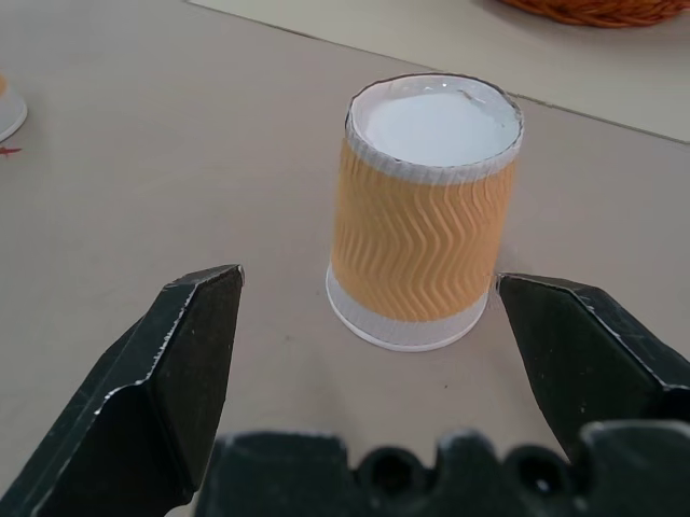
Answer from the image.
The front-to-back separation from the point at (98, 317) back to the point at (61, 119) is 9.7 centimetres.
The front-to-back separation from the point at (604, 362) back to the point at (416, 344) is 10.6 centimetres.
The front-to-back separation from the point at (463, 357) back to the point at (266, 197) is 6.0 centimetres.
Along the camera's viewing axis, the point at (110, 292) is 19.0 centimetres out.
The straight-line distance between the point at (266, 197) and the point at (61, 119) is 16.4 centimetres.
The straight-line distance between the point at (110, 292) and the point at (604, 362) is 19.0 centimetres.
